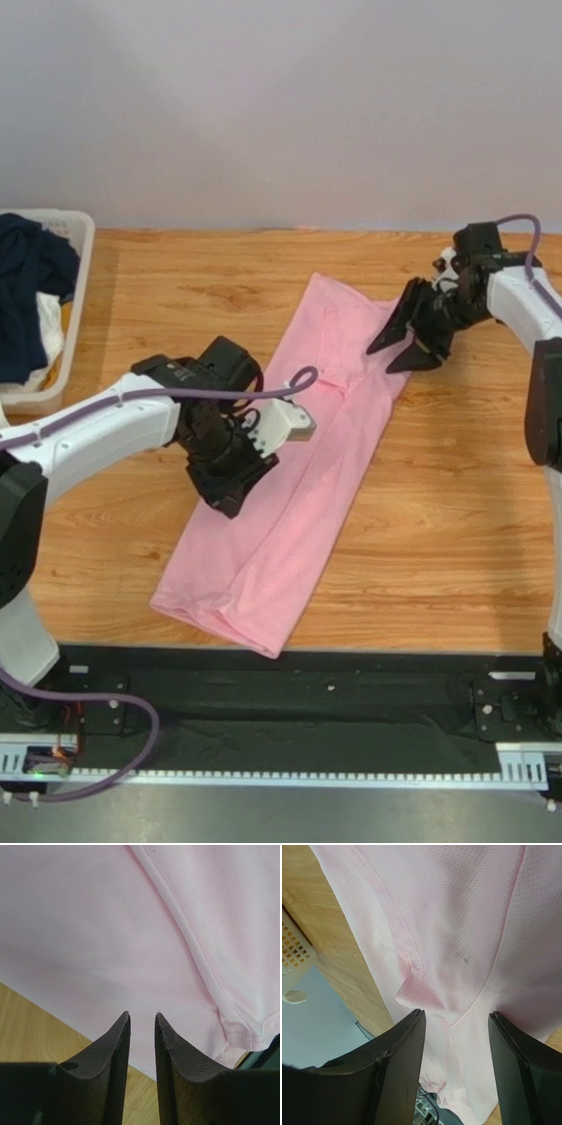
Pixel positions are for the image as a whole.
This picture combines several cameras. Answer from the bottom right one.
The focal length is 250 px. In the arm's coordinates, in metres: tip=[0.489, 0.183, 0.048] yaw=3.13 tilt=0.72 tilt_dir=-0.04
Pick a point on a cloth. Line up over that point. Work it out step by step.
Cloth: at (561, 915)
Going straight down, the gripper lands at: (476, 993)
Gap right in the image: about 0.034 m
Gap up in the image: about 0.071 m
Image right, in the arm's axes = (cos(yaw), sin(yaw)) = (cos(3.13), sin(3.13)) = (-1.000, 0.012)
Image up, in the arm's axes = (-sin(yaw), cos(yaw)) = (-0.012, -1.000)
Move = gap right * image right + gap up * image up = 0.034 * (-1.000, 0.012) + 0.071 * (-0.012, -1.000) = (-0.035, -0.071) m
New position = tip + move = (0.489, 0.183) + (-0.035, -0.071) = (0.454, 0.112) m
Length of the move = sqrt((-0.035)^2 + (-0.071)^2) = 0.079 m
Lined up to begin with (within 0.02 m)? 0.079 >= 0.02, so no
